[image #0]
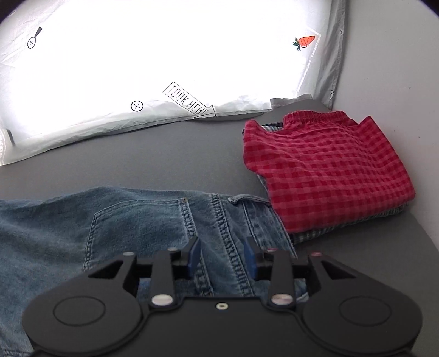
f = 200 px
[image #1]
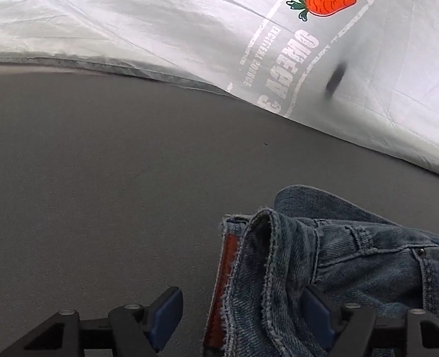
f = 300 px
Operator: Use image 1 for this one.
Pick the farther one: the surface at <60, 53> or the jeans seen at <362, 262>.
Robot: surface at <60, 53>
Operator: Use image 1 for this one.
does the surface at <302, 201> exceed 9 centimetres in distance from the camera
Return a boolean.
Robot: True
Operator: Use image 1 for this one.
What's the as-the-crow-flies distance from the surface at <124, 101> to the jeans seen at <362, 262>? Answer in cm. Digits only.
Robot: 30
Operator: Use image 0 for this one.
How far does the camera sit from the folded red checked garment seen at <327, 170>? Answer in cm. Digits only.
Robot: 24
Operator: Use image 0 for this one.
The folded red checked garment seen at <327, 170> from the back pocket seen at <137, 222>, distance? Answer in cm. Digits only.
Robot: 24
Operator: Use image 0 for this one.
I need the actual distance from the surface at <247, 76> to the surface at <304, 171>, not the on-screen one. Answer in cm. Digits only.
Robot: 32
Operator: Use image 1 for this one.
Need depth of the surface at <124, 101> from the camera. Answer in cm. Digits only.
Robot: 33
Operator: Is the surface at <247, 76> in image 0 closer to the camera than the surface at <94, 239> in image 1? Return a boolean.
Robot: False
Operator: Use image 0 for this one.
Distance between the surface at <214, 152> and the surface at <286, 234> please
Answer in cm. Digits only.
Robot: 21
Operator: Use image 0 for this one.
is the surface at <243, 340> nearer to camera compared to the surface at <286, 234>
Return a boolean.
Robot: True
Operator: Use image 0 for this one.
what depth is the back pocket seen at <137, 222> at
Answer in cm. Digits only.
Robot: 20
